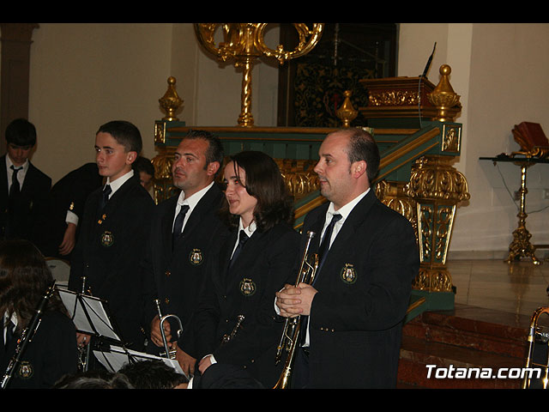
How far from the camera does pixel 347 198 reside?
337cm

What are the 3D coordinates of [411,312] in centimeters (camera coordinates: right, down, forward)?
(99, 76, 553)

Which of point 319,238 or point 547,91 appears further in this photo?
point 547,91

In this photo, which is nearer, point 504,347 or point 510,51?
point 504,347

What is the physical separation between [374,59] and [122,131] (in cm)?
705

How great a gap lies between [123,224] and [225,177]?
1.05m

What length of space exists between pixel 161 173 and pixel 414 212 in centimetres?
240

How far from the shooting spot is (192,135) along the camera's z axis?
14.8 ft

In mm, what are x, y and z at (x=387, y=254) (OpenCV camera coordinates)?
(471, 202, 3207)

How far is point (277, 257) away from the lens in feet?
12.0

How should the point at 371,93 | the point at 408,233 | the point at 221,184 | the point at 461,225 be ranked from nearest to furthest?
the point at 408,233 < the point at 221,184 < the point at 371,93 < the point at 461,225

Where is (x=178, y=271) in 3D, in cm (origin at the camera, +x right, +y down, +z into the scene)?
(-52, 36, 420)

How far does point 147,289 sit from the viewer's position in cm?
444

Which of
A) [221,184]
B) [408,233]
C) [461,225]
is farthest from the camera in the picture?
[461,225]

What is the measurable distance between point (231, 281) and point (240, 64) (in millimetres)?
3868

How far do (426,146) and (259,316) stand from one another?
2.30 meters

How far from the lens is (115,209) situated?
15.2 ft

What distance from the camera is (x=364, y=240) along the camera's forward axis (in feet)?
10.8

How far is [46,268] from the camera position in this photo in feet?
11.2

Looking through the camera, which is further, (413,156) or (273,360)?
(413,156)

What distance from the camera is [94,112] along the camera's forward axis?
34.0ft

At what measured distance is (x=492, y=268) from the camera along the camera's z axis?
29.5 feet

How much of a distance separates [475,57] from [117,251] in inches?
255
